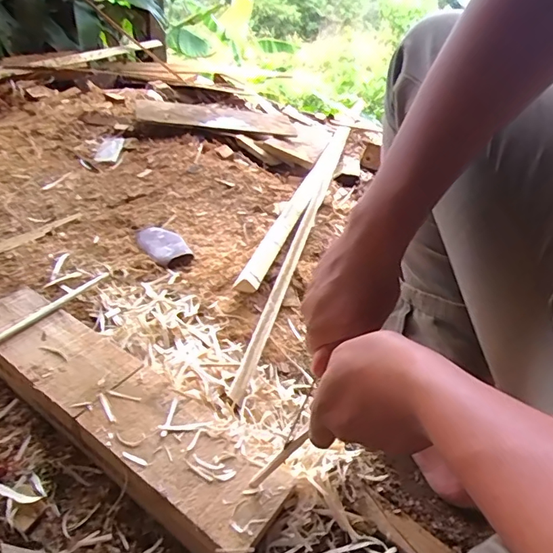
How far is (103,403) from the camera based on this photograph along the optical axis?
0.480 metres

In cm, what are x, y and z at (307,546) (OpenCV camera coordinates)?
(2.8, 24.7, 43.6)

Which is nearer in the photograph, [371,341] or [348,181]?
[371,341]

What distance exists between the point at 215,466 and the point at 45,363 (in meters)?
0.215

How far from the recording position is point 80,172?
93.8 centimetres

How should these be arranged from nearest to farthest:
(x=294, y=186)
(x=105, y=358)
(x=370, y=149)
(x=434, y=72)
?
(x=434, y=72), (x=105, y=358), (x=294, y=186), (x=370, y=149)

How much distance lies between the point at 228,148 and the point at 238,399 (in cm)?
66.0

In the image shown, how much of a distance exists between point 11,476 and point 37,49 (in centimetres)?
123.0

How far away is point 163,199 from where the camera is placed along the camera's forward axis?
2.835 ft

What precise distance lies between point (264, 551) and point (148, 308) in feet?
1.093

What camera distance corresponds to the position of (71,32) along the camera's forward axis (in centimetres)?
150.1

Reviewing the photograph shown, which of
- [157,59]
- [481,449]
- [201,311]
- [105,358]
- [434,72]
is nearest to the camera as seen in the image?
[481,449]

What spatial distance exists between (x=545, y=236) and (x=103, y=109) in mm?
1012

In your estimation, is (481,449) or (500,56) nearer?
(481,449)

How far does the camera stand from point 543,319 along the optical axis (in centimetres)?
36.3

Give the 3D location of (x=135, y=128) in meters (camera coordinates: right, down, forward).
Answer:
(-0.314, -0.328, 1.065)

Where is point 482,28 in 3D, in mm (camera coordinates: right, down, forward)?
(144, -174, 344)

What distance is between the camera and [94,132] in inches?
41.62

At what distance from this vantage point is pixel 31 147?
979 millimetres

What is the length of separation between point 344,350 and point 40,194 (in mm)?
727

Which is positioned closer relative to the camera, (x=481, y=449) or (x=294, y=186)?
(x=481, y=449)

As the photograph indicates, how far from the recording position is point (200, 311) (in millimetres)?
654

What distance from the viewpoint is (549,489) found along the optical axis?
0.560ft
